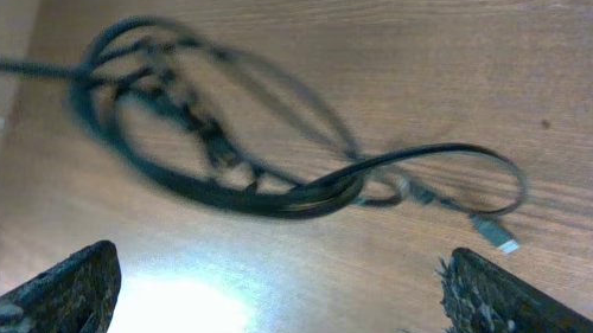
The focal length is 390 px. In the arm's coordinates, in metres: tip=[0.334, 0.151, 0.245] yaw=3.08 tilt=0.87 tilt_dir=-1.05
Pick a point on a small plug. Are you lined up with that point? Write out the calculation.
Small plug: at (488, 226)
Spot straight below the gripper: (462, 240)
Offset right in the image: about 0.019 m
Offset up in the image: about 0.010 m
Image right, in the arm's axes = (cos(yaw), sin(yaw)) = (cos(3.08), sin(3.08)) = (-0.998, 0.062)
Image up, in the arm's axes = (-sin(yaw), cos(yaw)) = (-0.062, -0.998)
Move = offset right * image right + offset up * image up = 0.019 * (-0.998, 0.062) + 0.010 * (-0.062, -0.998) = (-0.020, -0.009) m
Goal = tip + move = (0.334, 0.151) + (-0.020, -0.009) = (0.314, 0.142) m
Distance to move = sqrt((-0.020)^2 + (-0.009)^2) = 0.022 m
Lined up (within 0.02 m)? 0.022 >= 0.02, so no
